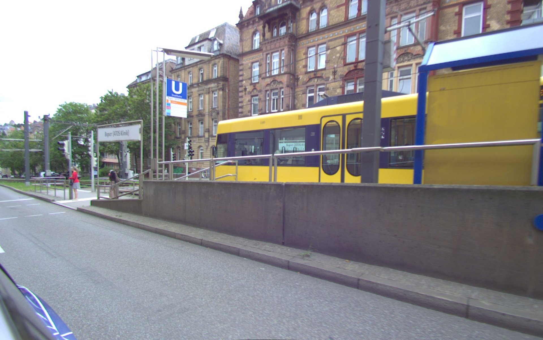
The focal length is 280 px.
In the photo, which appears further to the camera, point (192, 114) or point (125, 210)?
point (192, 114)

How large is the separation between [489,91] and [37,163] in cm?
9865

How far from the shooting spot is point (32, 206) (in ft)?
43.0

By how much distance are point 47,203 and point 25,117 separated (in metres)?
18.2

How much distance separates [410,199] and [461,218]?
0.56 m

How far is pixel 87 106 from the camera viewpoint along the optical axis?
178 ft

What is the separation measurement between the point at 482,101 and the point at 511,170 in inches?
32.7

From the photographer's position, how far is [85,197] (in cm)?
1567

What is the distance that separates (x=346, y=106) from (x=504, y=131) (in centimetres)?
446

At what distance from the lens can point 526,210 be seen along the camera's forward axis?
2.84 m

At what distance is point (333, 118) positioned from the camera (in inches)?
305

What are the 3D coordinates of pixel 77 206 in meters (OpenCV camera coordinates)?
(-8.28, 1.59, 12.33)

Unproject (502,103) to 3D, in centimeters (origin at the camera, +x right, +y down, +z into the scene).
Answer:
(269, -73, 322)

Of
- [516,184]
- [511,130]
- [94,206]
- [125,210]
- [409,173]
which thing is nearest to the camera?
[516,184]

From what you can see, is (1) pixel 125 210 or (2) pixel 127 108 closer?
(1) pixel 125 210

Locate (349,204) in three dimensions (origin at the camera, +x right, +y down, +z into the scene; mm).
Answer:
(1198, 495, 4098)

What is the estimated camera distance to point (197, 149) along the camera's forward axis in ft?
131

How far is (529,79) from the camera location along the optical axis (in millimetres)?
3077

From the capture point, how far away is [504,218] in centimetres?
297

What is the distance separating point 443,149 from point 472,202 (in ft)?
2.61

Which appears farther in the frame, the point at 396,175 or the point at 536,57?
the point at 396,175

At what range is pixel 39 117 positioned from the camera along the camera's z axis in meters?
25.2

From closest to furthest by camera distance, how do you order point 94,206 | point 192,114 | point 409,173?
point 409,173, point 94,206, point 192,114
